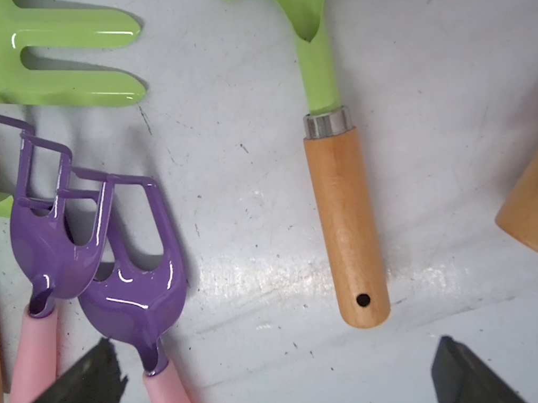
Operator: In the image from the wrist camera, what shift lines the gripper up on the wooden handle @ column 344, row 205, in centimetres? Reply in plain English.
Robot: Adjust 2.4 cm right and 1.0 cm up.
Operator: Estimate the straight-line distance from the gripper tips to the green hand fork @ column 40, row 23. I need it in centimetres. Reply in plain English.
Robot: Approximately 17.4 cm.
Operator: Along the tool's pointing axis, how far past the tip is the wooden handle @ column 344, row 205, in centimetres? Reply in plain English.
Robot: Approx. 5.6 cm.
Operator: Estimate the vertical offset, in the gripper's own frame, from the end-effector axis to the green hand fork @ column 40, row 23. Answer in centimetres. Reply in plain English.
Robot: It's 6.7 cm up.
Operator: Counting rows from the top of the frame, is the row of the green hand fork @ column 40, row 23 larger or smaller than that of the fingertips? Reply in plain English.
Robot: The row number is smaller for the green hand fork @ column 40, row 23.
